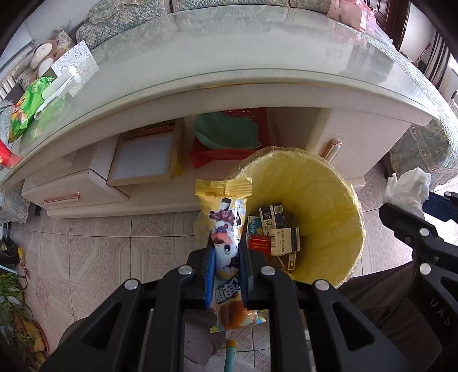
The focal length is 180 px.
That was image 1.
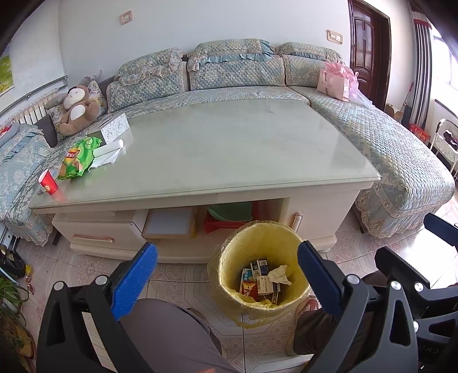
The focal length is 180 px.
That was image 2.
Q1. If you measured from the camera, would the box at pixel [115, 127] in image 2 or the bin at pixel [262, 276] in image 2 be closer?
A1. The bin.

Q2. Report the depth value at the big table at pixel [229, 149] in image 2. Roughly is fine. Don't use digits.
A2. Four hundred seventy-three millimetres.

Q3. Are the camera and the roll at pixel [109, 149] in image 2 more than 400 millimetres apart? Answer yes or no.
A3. Yes.

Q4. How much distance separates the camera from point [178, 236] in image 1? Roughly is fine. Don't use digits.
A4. Five hundred forty-five millimetres.

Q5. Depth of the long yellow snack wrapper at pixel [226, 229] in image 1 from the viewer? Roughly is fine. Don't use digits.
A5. One hundred five millimetres.

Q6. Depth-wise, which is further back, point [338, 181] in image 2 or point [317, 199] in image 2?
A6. Point [317, 199] in image 2.

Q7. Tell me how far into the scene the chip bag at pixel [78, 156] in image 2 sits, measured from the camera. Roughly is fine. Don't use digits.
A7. Four hundred fifty-eight millimetres.

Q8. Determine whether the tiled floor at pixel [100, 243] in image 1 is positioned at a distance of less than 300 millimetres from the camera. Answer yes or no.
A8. No.

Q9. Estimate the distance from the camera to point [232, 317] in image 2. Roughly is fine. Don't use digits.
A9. Three hundred ninety-eight millimetres.

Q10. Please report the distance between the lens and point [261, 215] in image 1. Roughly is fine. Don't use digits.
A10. Four hundred fifty-five millimetres.

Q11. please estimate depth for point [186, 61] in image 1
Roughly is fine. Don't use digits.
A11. One hundred forty-six millimetres.

